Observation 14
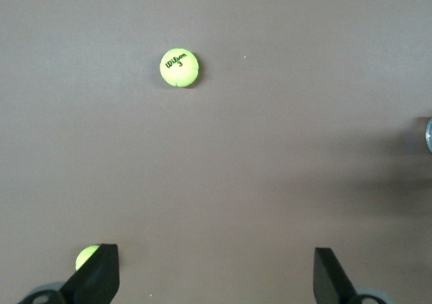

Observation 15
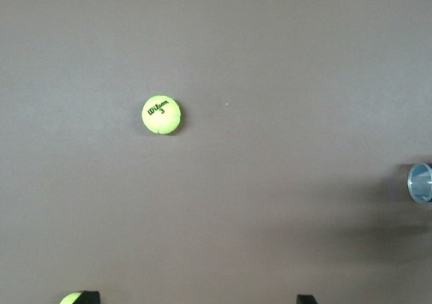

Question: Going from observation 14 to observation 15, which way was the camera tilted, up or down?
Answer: up

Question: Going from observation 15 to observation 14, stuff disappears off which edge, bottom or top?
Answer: top

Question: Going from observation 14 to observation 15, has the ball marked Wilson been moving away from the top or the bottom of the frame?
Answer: the top

